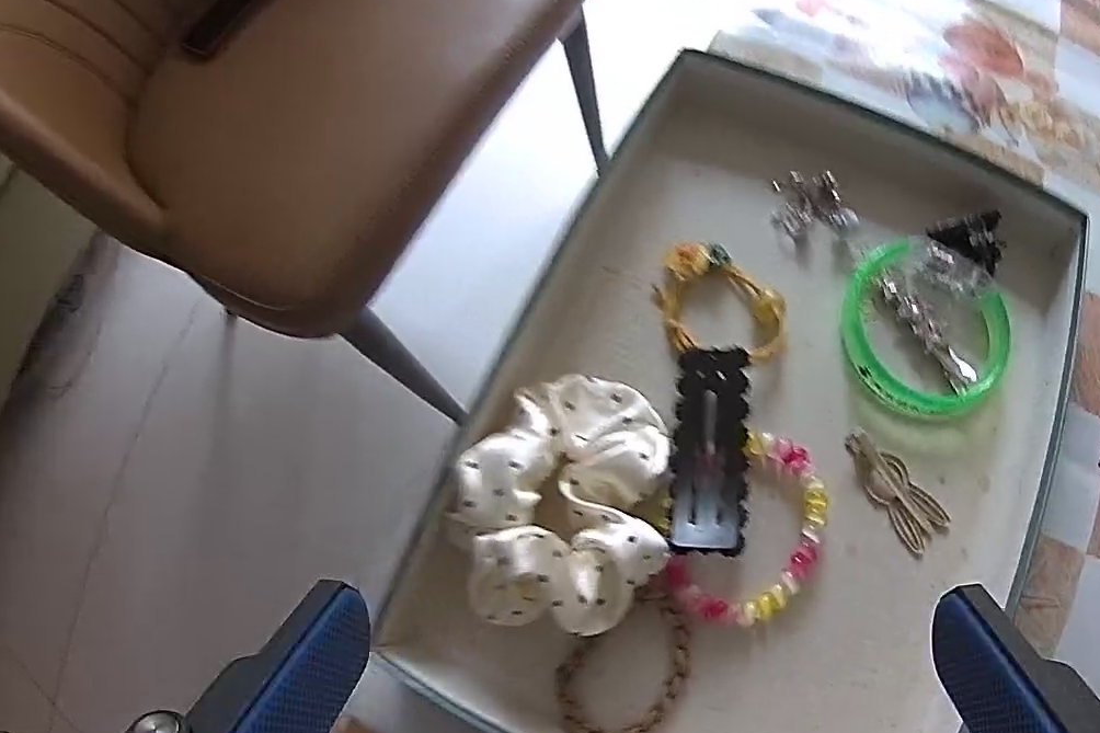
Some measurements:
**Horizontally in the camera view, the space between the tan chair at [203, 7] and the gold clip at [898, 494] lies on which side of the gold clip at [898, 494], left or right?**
Left.

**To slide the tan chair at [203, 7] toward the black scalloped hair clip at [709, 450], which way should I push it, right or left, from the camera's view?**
Right.

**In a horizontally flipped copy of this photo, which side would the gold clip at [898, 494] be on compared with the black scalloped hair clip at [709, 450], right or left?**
Left.

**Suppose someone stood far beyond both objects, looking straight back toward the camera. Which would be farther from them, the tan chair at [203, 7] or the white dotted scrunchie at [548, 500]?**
The white dotted scrunchie.

